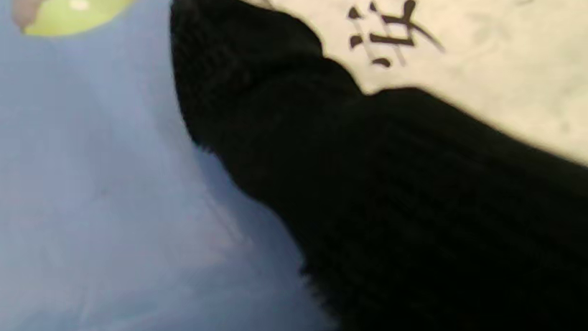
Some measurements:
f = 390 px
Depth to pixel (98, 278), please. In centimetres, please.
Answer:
Looks like 8.5 cm.
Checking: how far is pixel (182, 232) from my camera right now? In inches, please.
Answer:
The camera is 3.6 in from pixel (182, 232).
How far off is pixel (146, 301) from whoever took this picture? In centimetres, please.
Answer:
About 8.5 cm from the camera.
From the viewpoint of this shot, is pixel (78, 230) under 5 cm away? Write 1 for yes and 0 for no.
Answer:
0
